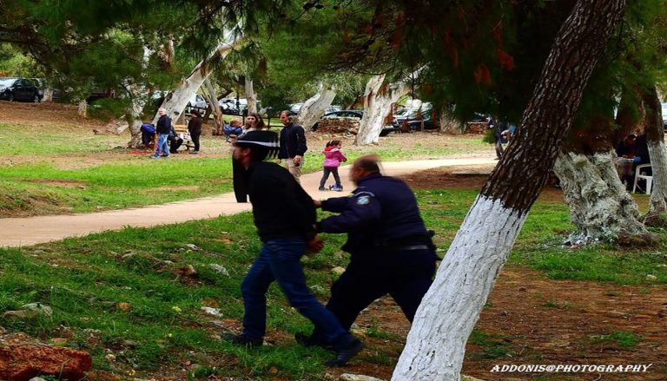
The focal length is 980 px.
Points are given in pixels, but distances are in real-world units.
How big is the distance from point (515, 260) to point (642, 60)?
3158 millimetres

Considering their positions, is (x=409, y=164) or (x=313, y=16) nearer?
(x=313, y=16)

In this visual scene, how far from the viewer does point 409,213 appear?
630cm

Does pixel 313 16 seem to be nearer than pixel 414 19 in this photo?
No

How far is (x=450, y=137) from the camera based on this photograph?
50156 millimetres

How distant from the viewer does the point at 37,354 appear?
17.5 ft

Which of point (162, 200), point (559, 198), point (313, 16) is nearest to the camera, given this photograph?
point (313, 16)

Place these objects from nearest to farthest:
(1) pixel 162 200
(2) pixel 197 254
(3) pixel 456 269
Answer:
(3) pixel 456 269 < (2) pixel 197 254 < (1) pixel 162 200

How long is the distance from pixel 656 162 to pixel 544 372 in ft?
34.4

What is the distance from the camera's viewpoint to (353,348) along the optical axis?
252 inches

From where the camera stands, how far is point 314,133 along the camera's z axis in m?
48.3

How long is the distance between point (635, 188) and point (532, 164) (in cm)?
1797

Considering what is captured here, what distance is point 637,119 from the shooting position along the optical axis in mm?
13281

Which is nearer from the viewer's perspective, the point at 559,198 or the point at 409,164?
the point at 559,198

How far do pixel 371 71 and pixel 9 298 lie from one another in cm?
1178

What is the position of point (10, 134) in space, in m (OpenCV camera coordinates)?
(-12.70, -2.19, 38.53)

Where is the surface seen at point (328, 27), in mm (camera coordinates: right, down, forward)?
(-70, -2380, 14266)

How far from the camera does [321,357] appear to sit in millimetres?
6645

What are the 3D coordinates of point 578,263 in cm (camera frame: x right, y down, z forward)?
(319, 95, 1272)

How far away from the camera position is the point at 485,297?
577cm

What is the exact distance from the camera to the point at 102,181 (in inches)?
854

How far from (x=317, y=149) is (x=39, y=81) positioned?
74.3 feet

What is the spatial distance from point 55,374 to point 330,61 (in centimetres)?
1207
